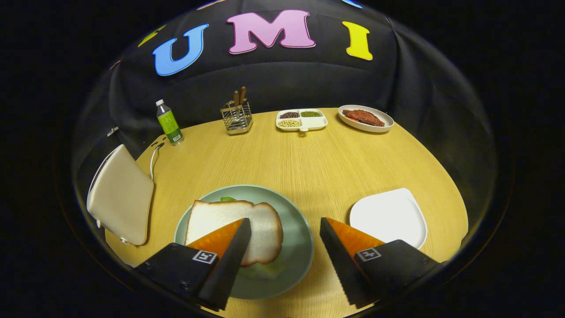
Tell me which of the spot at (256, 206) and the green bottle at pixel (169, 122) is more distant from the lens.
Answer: The green bottle at pixel (169, 122)
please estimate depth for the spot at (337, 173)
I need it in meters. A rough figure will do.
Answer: 0.26 m
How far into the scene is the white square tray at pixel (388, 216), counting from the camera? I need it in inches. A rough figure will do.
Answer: 7 in
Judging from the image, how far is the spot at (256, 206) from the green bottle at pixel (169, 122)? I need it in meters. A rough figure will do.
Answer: 0.49 m
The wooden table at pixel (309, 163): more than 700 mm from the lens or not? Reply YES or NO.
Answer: NO
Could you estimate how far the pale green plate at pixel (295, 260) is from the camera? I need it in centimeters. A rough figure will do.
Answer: 14 cm
